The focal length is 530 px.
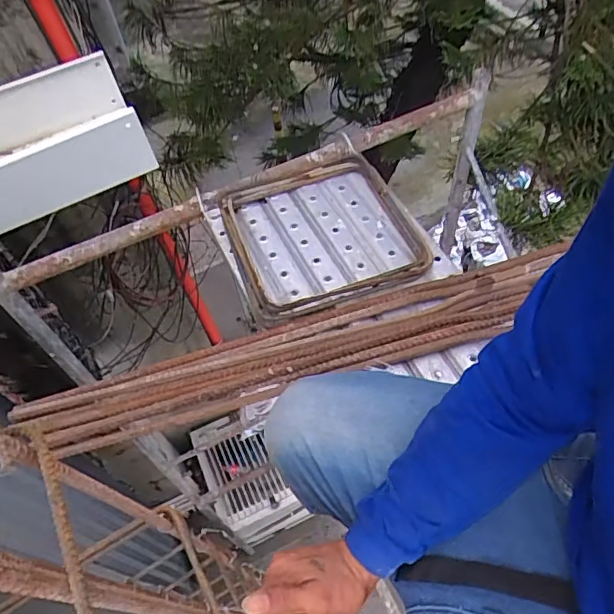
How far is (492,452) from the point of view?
1.386 ft

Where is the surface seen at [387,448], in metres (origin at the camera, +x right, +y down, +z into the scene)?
(0.082, 0.145, 0.537)

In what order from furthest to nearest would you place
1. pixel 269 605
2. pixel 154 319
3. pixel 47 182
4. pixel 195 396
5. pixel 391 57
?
1. pixel 391 57
2. pixel 154 319
3. pixel 47 182
4. pixel 195 396
5. pixel 269 605

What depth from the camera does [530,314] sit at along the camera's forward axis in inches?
15.67

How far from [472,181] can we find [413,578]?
1.230 metres

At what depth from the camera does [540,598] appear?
42.1cm

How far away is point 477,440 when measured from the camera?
42.6 cm

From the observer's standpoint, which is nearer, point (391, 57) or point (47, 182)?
point (47, 182)

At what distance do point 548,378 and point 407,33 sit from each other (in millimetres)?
2465

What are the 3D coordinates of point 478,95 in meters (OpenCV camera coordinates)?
(0.404, -0.499, 1.241)

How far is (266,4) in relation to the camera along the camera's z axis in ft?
7.266

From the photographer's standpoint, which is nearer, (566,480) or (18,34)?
(566,480)

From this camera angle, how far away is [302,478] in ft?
1.927

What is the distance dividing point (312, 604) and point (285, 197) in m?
0.827

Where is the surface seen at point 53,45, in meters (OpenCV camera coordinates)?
(-0.822, -0.848, 1.701)

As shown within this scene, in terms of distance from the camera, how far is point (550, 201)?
4.967 ft

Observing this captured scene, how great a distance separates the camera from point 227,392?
85.6cm

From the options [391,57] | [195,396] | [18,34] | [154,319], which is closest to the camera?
[195,396]

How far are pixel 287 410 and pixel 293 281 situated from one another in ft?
1.377

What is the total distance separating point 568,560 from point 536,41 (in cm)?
171.2

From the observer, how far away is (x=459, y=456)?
43.4 centimetres

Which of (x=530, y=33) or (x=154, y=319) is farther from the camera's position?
(x=154, y=319)

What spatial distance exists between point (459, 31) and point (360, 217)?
0.889 meters
